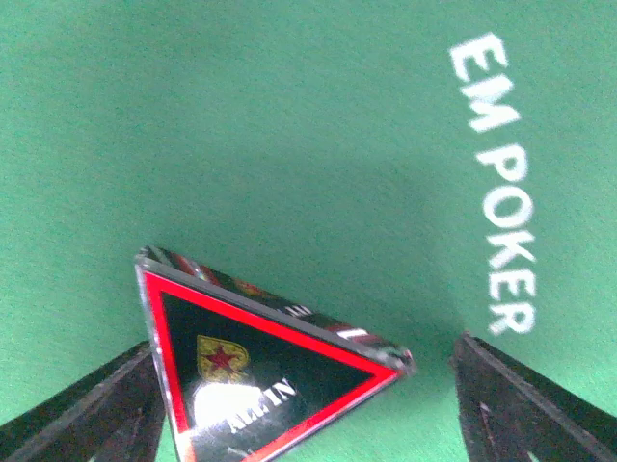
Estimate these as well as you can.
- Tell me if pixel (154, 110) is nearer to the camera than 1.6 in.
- no
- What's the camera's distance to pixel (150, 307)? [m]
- 0.076 m
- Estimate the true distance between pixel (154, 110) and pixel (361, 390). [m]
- 0.075 m
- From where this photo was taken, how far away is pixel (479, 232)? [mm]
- 89 mm
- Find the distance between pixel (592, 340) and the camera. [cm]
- 9.6 cm
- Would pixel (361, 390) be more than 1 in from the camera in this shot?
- yes
